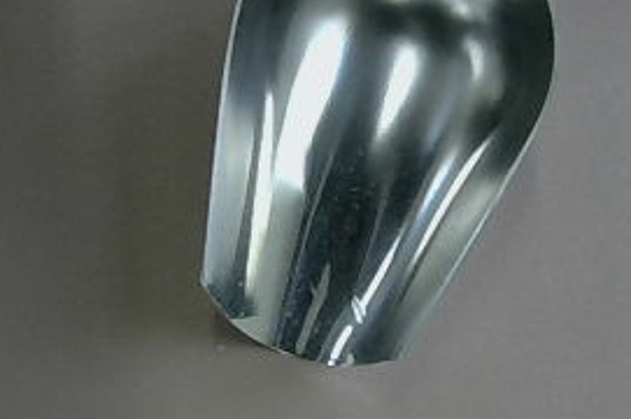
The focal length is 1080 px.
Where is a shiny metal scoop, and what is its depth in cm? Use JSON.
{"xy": [369, 152], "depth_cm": 33.0}
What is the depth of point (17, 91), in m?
0.350
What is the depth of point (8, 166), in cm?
35.1
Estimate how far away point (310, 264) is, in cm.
33.4
